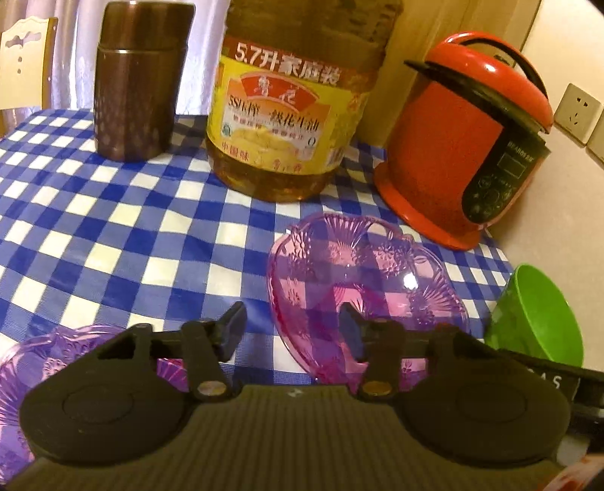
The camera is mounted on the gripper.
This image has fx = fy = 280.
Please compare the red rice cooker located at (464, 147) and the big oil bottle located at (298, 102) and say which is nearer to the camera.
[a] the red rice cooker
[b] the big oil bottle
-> b
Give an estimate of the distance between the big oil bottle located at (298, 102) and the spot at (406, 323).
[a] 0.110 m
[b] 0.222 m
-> b
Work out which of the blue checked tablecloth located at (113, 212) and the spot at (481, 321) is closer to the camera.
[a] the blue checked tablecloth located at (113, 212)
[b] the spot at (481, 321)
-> a
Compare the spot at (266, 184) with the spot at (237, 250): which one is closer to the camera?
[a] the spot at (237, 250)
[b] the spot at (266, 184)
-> a
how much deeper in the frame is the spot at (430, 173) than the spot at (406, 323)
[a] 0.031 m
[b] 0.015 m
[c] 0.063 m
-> c
